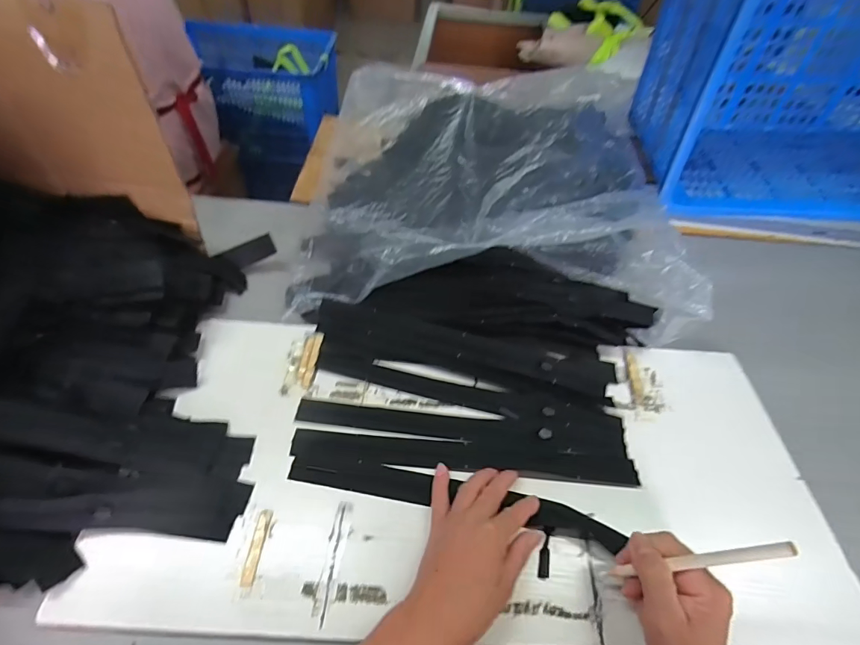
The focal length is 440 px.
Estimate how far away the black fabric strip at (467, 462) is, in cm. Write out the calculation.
Endpoints: (291, 444), (636, 471)
Real span ≈ 35.3 cm
Apparent span = √((636 − 291)² + (471 − 444)²) = 346 px
Distance = focal length × real span / apparent span = 440 × 35.3 / 346 = 44.9 cm
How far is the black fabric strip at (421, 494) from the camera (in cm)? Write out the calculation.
Endpoints: (294, 460), (627, 537)
Real span ≈ 32.9 cm
Apparent span = √((627 − 294)² + (537 − 460)²) = 342 px
Distance = focal length × real span / apparent span = 440 × 32.9 / 342 = 42.3 cm
